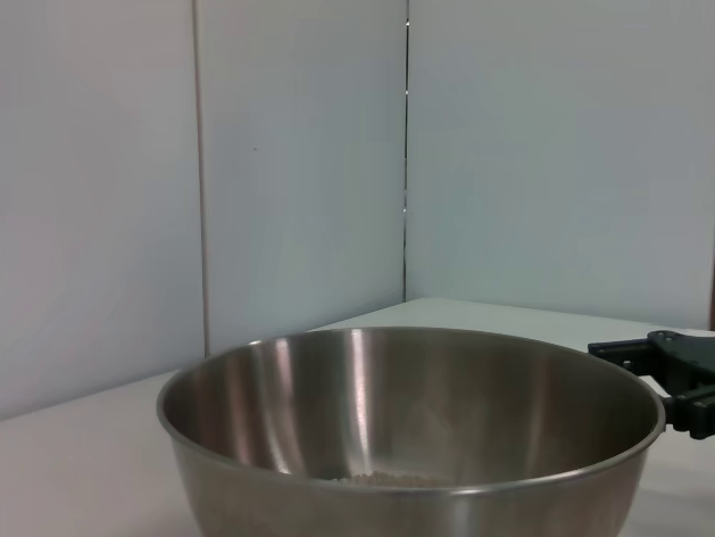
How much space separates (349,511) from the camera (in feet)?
0.71

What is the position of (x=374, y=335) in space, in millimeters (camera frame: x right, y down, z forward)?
(10, 40, 414)

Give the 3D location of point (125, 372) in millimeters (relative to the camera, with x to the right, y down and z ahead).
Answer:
(-210, 94, 628)

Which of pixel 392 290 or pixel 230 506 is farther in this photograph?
pixel 392 290

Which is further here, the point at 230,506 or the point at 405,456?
the point at 405,456

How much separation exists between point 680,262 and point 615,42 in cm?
26.9

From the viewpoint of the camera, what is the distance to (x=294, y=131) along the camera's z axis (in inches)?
30.17

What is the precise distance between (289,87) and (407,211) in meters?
0.31

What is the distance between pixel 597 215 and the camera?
87.0cm

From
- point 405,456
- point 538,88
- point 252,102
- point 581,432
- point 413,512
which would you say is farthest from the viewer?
point 538,88

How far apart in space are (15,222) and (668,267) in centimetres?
70.7

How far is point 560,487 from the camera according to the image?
0.22 meters

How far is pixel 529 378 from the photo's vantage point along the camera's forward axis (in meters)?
0.38

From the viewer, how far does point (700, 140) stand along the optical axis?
2.608 feet

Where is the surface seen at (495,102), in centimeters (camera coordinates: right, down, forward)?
(17.9, -21.5, 90.7)

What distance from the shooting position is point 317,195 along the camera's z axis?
32.25 inches

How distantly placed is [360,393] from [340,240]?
0.48 m

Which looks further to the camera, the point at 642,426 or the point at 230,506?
the point at 642,426

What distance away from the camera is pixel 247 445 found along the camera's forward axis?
359 millimetres

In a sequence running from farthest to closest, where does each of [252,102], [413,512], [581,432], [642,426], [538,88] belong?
[538,88] > [252,102] > [581,432] > [642,426] > [413,512]

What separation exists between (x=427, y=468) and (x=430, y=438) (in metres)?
0.02

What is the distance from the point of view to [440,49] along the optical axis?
0.93m

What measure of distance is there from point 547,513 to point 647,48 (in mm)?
722
